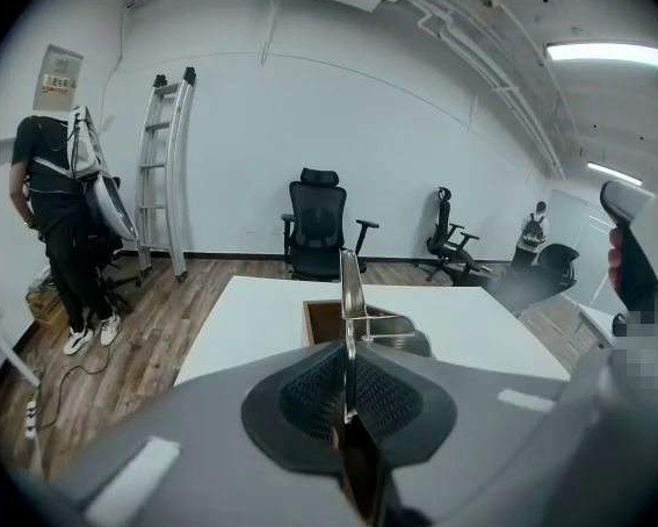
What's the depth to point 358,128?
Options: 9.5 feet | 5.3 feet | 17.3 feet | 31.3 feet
17.3 feet
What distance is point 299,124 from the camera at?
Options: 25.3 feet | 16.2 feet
16.2 feet
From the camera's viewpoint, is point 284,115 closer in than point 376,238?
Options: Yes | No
Yes
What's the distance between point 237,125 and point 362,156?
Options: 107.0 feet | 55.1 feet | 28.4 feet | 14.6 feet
14.6 feet
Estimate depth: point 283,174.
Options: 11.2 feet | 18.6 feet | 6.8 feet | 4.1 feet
18.6 feet
